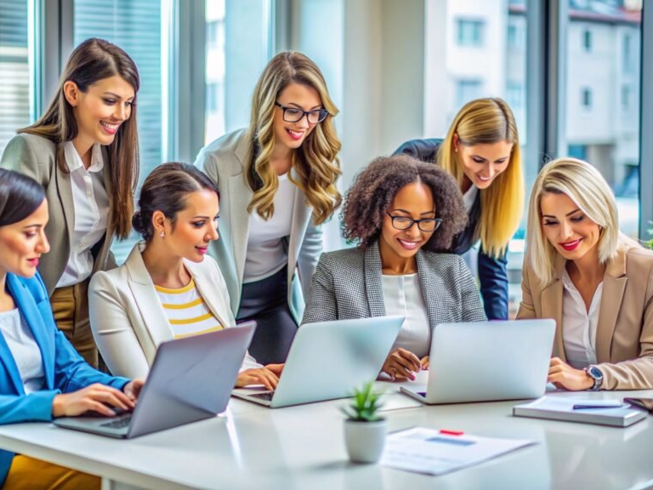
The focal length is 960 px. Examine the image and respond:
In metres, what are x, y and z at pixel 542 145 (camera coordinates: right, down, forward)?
(1.03, -0.47, 4.60)

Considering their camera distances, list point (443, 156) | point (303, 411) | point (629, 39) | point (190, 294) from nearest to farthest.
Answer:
point (303, 411) → point (190, 294) → point (443, 156) → point (629, 39)

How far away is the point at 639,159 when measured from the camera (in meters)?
4.14

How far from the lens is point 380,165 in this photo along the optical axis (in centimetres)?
284

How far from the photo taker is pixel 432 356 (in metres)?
2.15

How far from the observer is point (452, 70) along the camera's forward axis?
510 centimetres

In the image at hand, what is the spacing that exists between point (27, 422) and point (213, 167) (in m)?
1.24

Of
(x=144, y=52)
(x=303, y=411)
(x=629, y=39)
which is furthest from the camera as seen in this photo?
(x=629, y=39)

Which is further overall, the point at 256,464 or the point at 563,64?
the point at 563,64

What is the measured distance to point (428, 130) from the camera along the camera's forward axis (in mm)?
4310

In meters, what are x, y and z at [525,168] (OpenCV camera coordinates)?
(0.95, -0.36, 4.61)

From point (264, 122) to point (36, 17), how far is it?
110cm

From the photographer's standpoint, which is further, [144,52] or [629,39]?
[629,39]

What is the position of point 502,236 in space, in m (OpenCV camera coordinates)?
(0.61, -0.03, 3.35)

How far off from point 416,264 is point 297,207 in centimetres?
51

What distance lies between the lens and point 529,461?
69.4 inches

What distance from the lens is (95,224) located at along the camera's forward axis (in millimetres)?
2736

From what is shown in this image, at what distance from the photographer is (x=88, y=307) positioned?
259 cm

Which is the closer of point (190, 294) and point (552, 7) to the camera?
point (190, 294)

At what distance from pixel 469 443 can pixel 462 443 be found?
13 mm

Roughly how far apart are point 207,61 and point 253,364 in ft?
6.33

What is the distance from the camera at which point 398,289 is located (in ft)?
8.93

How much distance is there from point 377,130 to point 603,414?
2.60m
